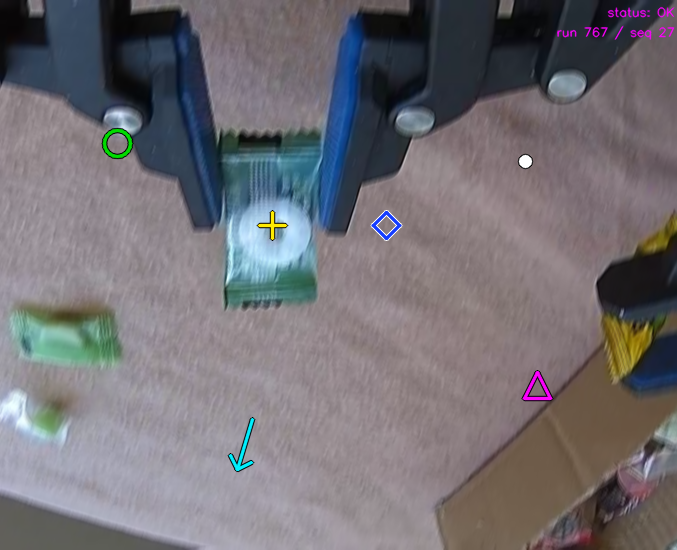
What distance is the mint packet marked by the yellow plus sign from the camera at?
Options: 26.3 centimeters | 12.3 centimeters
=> 12.3 centimeters
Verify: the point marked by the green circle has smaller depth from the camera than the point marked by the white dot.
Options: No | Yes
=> Yes
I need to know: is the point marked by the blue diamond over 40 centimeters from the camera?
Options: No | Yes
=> No
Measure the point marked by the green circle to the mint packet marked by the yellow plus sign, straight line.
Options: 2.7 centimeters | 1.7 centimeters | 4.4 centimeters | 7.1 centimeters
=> 7.1 centimeters
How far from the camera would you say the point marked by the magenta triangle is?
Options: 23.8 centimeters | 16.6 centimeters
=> 23.8 centimeters
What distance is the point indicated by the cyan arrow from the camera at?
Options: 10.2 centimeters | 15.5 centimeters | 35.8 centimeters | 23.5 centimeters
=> 23.5 centimeters
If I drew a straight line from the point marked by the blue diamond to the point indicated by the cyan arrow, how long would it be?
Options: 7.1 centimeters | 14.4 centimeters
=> 14.4 centimeters
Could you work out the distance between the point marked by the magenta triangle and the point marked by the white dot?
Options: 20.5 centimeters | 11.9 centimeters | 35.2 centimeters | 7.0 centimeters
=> 11.9 centimeters
